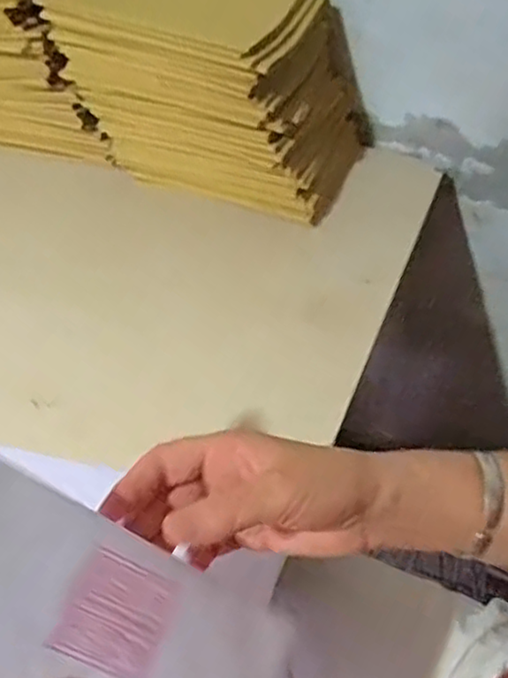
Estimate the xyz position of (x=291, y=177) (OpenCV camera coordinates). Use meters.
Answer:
(0.034, -0.140, 0.604)

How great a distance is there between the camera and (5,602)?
276 millimetres

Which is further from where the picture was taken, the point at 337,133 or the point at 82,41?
the point at 337,133

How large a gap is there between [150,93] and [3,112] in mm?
183

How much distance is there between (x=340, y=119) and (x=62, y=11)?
0.890 feet

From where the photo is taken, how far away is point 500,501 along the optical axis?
0.35m

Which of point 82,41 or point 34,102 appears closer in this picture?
point 82,41

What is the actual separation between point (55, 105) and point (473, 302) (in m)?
0.53

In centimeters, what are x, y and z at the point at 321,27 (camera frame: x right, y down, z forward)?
(6.2, -27.9, 63.7)

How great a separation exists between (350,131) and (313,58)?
0.08 meters

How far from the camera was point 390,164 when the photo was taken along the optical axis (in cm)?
70.3

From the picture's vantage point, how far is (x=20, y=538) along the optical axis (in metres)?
0.29

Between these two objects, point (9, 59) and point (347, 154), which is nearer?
point (9, 59)

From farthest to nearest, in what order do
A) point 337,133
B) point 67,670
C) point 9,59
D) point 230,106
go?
point 337,133
point 9,59
point 230,106
point 67,670

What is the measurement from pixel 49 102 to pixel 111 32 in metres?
0.12

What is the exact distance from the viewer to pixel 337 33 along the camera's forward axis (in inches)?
25.36

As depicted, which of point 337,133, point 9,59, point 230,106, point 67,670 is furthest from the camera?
point 337,133

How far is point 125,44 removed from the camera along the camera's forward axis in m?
0.58

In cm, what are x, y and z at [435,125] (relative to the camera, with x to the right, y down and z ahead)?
(18.0, -20.9, 67.5)

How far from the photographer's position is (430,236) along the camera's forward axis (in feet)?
2.61

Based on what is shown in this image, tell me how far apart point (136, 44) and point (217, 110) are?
0.08 metres

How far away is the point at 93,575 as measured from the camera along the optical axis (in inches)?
11.73

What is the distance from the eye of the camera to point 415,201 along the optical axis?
67.0cm
